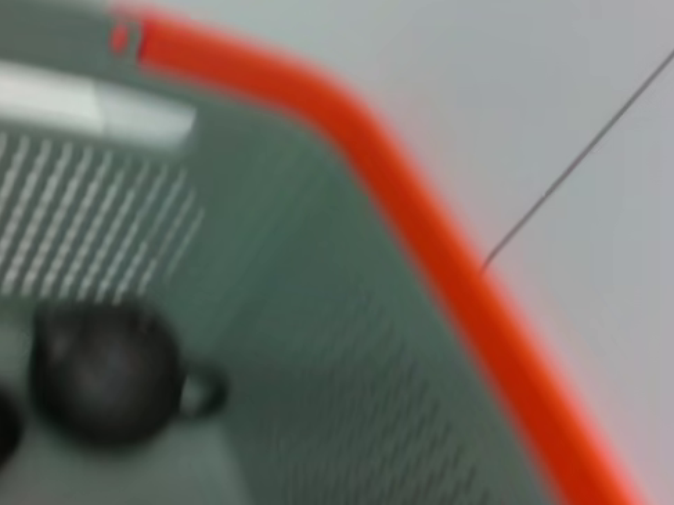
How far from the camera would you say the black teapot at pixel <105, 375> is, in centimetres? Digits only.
41.2
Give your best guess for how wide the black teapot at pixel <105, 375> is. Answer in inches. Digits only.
2.7
